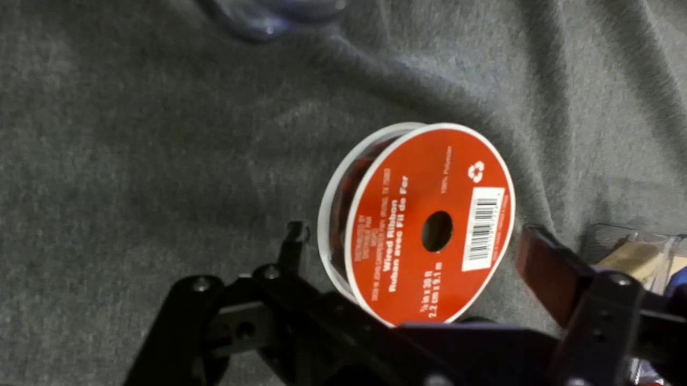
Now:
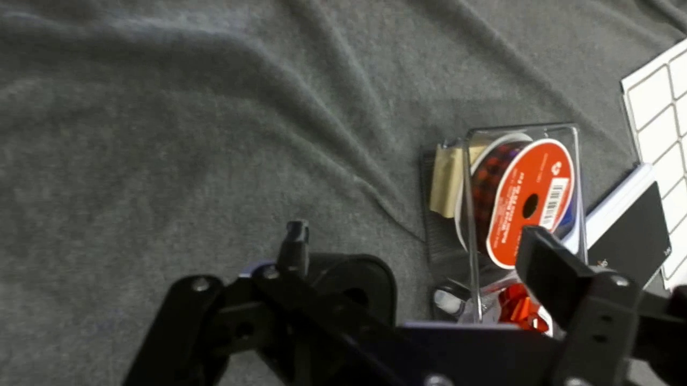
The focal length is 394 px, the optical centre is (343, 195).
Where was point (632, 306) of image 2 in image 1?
on the gripper
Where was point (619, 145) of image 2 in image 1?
out of view
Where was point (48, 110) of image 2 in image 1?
[319, 138]
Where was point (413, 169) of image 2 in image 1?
[576, 243]
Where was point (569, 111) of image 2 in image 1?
out of view
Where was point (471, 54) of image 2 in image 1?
[653, 136]
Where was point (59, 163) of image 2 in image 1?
[312, 195]
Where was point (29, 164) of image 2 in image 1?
[288, 193]
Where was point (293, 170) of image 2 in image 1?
hidden
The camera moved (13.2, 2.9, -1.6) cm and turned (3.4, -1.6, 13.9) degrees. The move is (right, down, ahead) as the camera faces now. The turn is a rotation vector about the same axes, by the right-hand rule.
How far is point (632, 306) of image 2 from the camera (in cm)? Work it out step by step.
In image 1: it moves with the camera, so can't triangulate
Estimated depth ≈ 9.9 cm
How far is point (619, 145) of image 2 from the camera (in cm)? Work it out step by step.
In image 1: out of view, so can't triangulate
Estimated depth ≈ 44.0 cm
